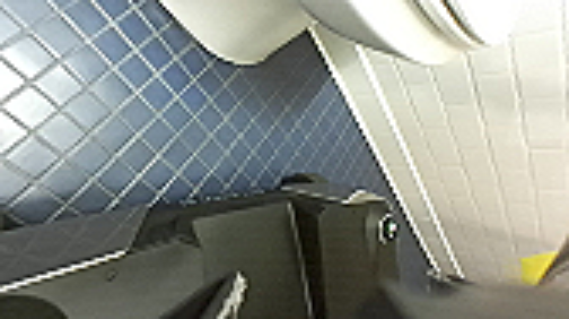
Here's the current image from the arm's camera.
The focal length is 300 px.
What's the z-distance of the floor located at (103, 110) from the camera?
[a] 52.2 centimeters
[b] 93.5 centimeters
a
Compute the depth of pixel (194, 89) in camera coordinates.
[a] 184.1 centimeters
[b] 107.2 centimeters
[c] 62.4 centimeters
c
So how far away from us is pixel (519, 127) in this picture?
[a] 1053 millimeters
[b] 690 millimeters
b
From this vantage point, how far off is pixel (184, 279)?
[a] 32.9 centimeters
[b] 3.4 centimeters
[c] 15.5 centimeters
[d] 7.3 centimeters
a
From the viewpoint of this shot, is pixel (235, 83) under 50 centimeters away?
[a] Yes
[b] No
b
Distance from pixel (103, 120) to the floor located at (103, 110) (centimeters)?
1.8 centimeters
